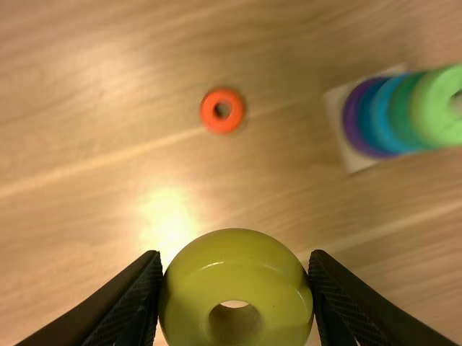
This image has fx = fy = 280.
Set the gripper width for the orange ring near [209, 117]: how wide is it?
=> about 4.0 cm
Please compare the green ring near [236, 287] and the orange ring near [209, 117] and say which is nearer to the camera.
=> the green ring
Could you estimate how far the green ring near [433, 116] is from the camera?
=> about 17.7 cm
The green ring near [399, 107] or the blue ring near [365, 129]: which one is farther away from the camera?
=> the blue ring
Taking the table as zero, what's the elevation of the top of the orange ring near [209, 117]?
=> about 2.0 cm
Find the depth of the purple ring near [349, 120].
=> about 25.7 cm
